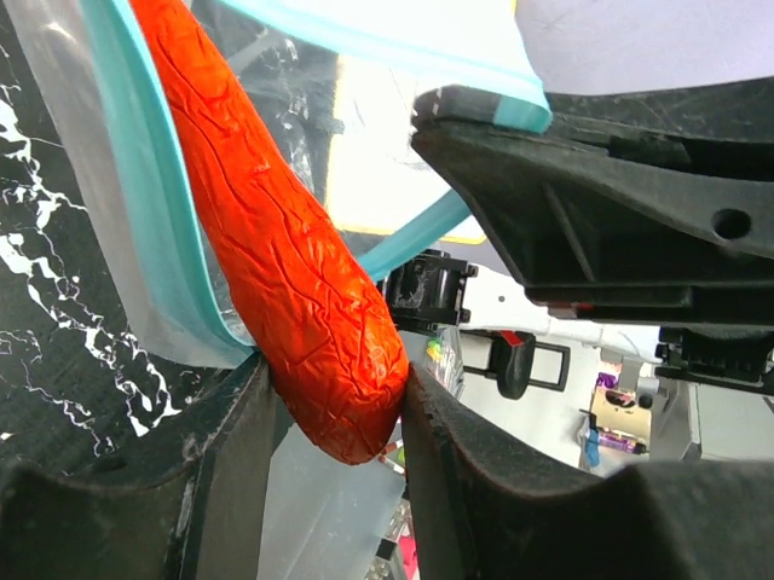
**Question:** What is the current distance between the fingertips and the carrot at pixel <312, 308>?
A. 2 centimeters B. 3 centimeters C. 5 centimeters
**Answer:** B

